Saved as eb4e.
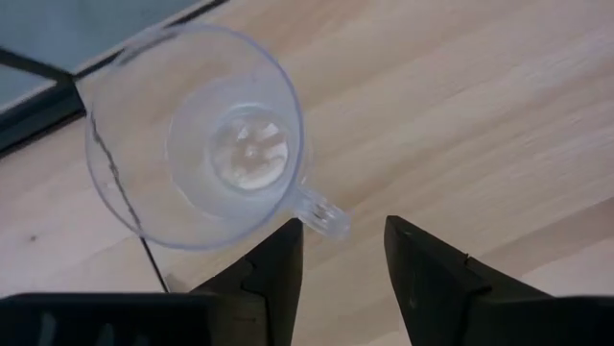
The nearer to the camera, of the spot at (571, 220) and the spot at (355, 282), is the spot at (355, 282).
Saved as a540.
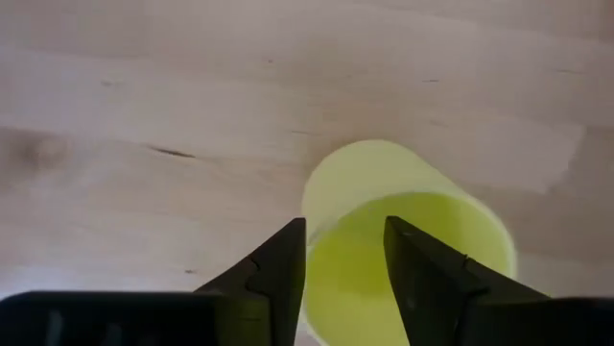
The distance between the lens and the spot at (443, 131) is 7.8 inches.
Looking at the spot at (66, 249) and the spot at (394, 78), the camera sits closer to the spot at (394, 78).
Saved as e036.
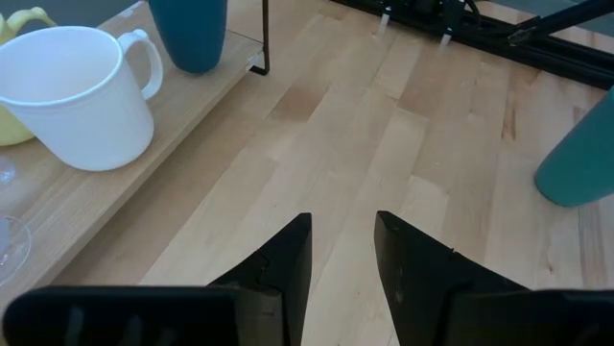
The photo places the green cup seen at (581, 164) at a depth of 12.3 inches.
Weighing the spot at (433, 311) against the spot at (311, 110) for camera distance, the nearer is the spot at (433, 311).
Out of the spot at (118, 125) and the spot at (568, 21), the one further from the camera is the spot at (568, 21).
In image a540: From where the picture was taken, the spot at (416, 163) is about 7.5 inches away.
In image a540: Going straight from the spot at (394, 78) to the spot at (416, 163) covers 2.1 inches.
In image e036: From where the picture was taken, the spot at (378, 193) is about 13.8 inches away.
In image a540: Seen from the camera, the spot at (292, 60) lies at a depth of 7.1 inches.
